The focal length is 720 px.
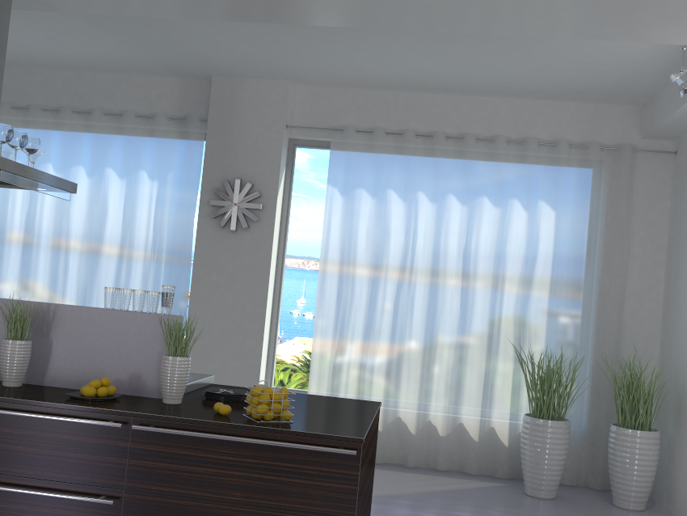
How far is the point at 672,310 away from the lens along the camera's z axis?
20.2ft

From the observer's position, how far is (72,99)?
7245 millimetres

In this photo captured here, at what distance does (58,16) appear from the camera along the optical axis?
5762 mm

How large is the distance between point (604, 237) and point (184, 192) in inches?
156

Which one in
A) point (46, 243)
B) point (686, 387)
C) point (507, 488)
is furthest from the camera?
point (46, 243)

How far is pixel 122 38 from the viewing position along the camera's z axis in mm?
6129

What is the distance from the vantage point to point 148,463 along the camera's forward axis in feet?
10.9

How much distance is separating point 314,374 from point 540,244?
2.42m

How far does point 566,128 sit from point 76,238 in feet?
15.8

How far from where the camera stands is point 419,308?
6606mm

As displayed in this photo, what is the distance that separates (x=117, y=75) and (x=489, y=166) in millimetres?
3773

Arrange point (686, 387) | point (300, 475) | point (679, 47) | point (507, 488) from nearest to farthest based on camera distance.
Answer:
1. point (300, 475)
2. point (679, 47)
3. point (686, 387)
4. point (507, 488)

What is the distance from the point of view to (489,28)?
4396 millimetres

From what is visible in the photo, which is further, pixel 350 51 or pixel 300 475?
pixel 350 51

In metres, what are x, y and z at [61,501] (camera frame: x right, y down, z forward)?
(-1.32, 1.15, 3.36)

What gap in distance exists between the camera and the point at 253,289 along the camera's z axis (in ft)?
22.1

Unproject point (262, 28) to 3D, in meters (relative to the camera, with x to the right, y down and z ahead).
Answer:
(-0.63, -1.77, 5.59)

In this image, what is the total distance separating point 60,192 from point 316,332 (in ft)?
9.14

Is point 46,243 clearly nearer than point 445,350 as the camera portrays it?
No

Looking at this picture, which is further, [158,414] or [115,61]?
[115,61]

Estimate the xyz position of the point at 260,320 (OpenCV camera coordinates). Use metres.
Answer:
(-0.78, 0.59, 6.71)

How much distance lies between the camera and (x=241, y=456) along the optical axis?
129 inches

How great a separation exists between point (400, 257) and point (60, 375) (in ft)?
11.5
